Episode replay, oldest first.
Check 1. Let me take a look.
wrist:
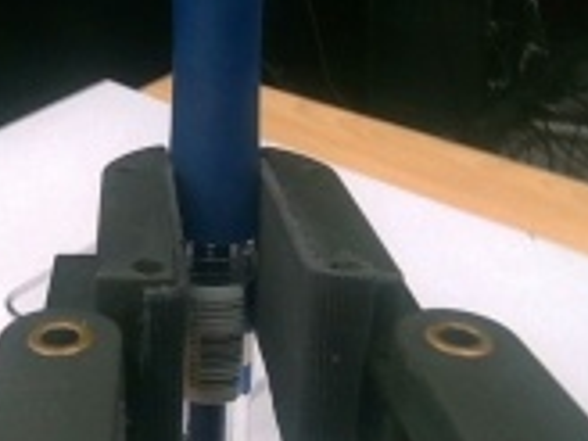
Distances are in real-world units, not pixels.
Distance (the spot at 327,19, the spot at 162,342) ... 1609mm
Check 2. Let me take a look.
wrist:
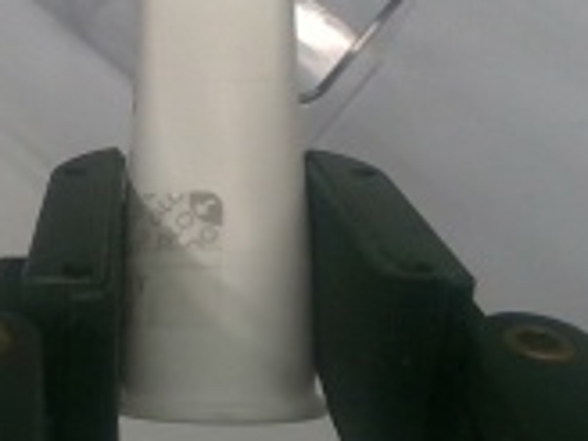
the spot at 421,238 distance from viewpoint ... 79mm
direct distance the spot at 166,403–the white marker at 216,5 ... 43mm
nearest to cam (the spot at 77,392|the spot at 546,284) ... The spot at 77,392
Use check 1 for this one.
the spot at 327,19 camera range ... 1623mm
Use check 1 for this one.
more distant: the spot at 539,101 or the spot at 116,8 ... The spot at 539,101
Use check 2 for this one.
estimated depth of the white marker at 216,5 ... 85mm
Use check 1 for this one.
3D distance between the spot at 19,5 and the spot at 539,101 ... 1428mm
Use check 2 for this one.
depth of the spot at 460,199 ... 254mm
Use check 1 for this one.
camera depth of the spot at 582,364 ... 389mm
